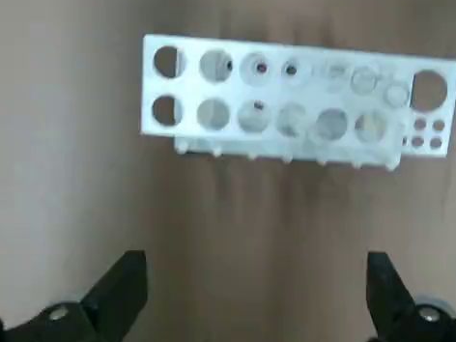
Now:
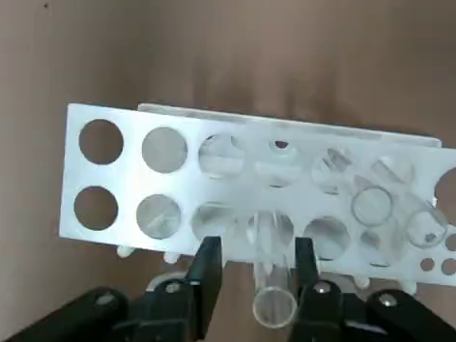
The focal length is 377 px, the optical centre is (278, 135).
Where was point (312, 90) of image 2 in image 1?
[314, 28]
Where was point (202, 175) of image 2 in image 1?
[243, 83]
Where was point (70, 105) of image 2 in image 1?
[146, 36]
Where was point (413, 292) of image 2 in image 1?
[394, 165]
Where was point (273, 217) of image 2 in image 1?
[294, 111]
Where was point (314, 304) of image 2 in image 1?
on the gripper
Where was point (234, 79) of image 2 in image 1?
[251, 21]
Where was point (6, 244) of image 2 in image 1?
[75, 163]
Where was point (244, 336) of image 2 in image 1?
[267, 225]
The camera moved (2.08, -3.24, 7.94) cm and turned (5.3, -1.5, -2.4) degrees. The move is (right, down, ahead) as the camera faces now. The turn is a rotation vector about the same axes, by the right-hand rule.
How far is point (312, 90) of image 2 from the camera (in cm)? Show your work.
Same point in image 1: (314, 28)
Lens distortion: small
Without the rotation = (314, 28) rotated by (-5.3, 1.5, 2.4) degrees = (327, 66)
Shift in y = 66 − 90 = -24 px
Pixels from centre = 66 − 135 = -69 px
Depth = (focal length × move down − pixels from centre × move ahead) ÷ shift = (377 × (-3.24) − (-69) × 7.94) ÷ (-24) = (-1221.48 − (-547.86)) ÷ (-24) = -673.62 ÷ (-24) = 28.1 cm
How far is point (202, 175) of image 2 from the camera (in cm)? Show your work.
Same point in image 1: (243, 83)
Lens distortion: small
Without the rotation = (243, 83) rotated by (-5.3, 1.5, 2.4) degrees = (255, 117)
Shift in y = 117 − 175 = -58 px
Pixels from centre = 117 − 135 = -18 px
Depth = (focal length × move down − pixels from centre × move ahead) ÷ shift = (377 × (-3.24) − (-18) × 7.94) ÷ (-58) = (-1221.48 − (-142.92)) ÷ (-58) = -1078.56 ÷ (-58) = 18.6 cm
